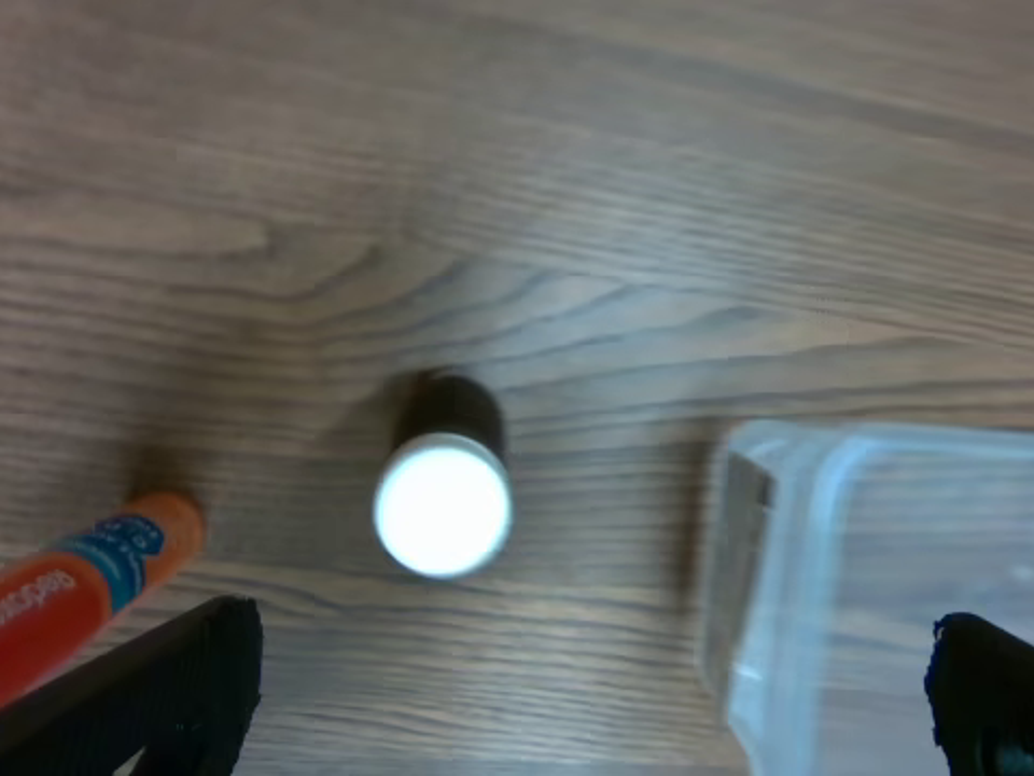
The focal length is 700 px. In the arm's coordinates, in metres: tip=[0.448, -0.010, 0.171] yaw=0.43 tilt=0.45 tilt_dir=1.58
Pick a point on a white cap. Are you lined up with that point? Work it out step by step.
White cap: pixel (444, 503)
Spot straight below the gripper: (503, 459)
Offset right in the picture ≈ -0.019 m
Offset up in the picture ≈ 0.007 m (as if seen from straight overhead; perspective puts the point's pixel below the landing spot)
Picture right, in the arm's axes = (cos(yaw), sin(yaw)) = (cos(0.43), sin(0.43)) = (0.909, 0.417)
Picture up, in the arm's axes = (-sin(yaw), cos(yaw)) = (-0.417, 0.909)
Move = offset right * picture right + offset up * picture up = -0.019 * (0.909, 0.417) + 0.007 * (-0.417, 0.909) = (-0.020, -0.002) m
New position = tip + move = (0.448, -0.010) + (-0.020, -0.002) = (0.428, -0.012) m
Length of the move = sqrt((-0.020)^2 + (-0.002)^2) = 0.02010 m
Lined up (within 0.02 m)? 0.02010 >= 0.02, so no
